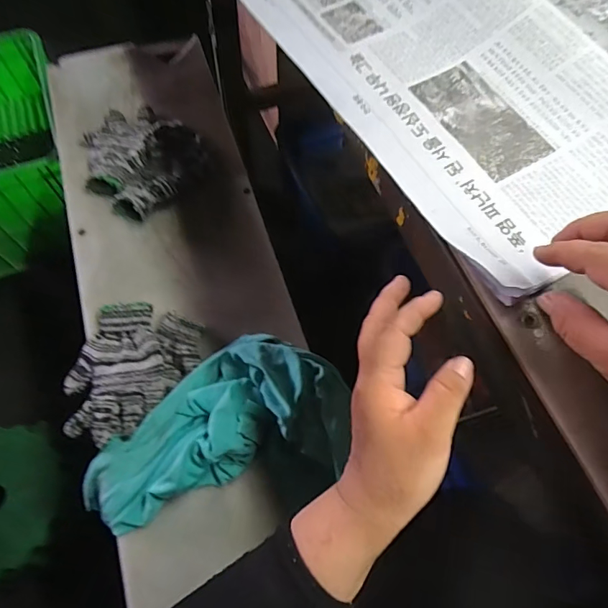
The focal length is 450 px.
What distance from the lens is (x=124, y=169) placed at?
0.752 metres

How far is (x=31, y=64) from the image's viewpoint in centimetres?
103.6

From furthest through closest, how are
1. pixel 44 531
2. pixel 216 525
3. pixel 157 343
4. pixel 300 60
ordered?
pixel 44 531 → pixel 157 343 → pixel 216 525 → pixel 300 60

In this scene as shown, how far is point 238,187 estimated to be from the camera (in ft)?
2.506

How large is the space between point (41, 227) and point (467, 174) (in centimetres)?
101.2

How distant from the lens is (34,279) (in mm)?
1138

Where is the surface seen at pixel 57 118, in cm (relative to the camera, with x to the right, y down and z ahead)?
(-43.8, -33.1, 80.2)

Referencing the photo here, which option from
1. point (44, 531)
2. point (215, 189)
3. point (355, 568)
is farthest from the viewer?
point (44, 531)

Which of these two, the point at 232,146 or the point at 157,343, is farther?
the point at 232,146

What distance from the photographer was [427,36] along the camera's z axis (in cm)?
40.0

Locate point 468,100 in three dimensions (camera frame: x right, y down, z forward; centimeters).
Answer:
(13.6, -16.8, 37.3)

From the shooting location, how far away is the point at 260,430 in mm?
573

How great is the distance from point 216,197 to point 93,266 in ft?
0.738

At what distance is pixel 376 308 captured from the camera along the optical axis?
0.322 meters

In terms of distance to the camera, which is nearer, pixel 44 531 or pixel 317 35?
pixel 317 35

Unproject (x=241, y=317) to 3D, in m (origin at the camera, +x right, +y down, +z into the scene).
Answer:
(-0.094, 0.020, 0.682)

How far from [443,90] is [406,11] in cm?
9.8

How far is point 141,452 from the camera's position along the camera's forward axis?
57.6 cm

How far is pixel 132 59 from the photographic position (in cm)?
88.2

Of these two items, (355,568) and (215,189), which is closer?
(355,568)

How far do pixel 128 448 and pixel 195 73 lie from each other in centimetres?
70.3

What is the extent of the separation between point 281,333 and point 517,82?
1.397 feet

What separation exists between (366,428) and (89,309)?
21.70 inches
